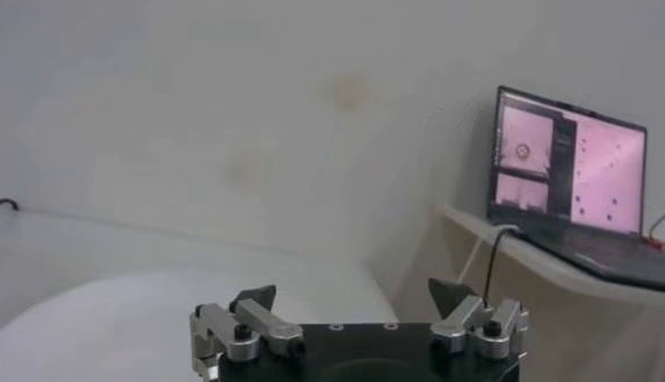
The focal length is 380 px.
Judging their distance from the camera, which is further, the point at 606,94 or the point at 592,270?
the point at 606,94

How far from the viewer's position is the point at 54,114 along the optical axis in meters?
0.637

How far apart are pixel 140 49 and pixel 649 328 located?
1.271 m

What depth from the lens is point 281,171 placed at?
716 mm

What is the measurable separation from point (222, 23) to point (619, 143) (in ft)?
2.711

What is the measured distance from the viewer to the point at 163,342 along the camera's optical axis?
1.276ft

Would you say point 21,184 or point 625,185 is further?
point 625,185

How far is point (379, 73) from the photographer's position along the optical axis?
71.7 centimetres

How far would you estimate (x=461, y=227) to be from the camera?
2.617 ft

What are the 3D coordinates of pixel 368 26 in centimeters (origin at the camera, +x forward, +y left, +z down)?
(70.0, -6.5, -30.1)

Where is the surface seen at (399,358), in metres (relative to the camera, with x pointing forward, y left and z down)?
(0.140, -0.025, 0.063)

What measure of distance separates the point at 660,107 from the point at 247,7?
91.1cm

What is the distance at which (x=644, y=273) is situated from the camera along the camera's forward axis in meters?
0.476

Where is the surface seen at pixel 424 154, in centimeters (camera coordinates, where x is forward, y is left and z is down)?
(75.9, -18.4, -7.3)

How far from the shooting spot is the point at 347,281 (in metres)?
0.667

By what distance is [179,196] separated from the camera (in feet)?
2.266

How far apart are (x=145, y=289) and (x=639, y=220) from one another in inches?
36.06

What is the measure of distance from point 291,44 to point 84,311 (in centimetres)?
51.8

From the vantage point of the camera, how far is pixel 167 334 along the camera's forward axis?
1.320 ft

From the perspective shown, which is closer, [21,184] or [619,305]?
[21,184]

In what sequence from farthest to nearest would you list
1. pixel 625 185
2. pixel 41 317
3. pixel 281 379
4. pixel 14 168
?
pixel 625 185, pixel 14 168, pixel 41 317, pixel 281 379

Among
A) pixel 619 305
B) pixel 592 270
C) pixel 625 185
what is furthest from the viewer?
pixel 619 305

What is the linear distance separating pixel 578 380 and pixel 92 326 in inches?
40.89
